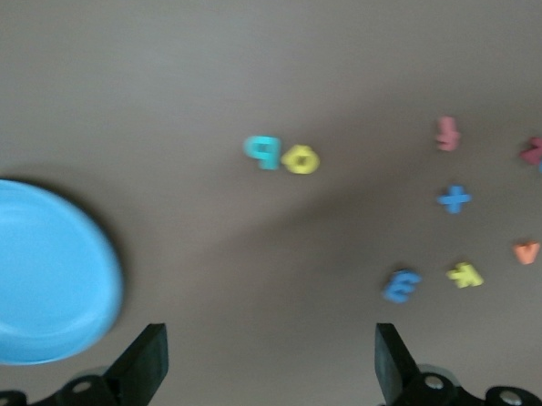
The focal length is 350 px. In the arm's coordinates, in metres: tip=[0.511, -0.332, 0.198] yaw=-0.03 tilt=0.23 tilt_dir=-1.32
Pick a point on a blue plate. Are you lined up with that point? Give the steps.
Blue plate: at (61, 285)
Where the gripper would land: (270, 197)
Offset right in the image ≈ -0.219 m
Offset up in the image ≈ -0.083 m
Image right, in the arm's axes = (cos(yaw), sin(yaw)) = (cos(-0.03), sin(-0.03)) = (1.000, -0.030)
Image up, in the arm's axes = (-sin(yaw), cos(yaw)) = (0.030, 1.000)
Move = offset right × image right + offset up × image up = -0.219 × (1.000, -0.030) + (-0.083) × (0.030, 1.000) = (-0.221, -0.076) m
Goal = tip + move = (0.511, -0.332) + (-0.221, -0.076) = (0.290, -0.408) m
Length of the move = √((-0.221)² + (-0.076)²) = 0.234 m
Lined up (within 0.02 m)? 0.234 ≥ 0.02, so no
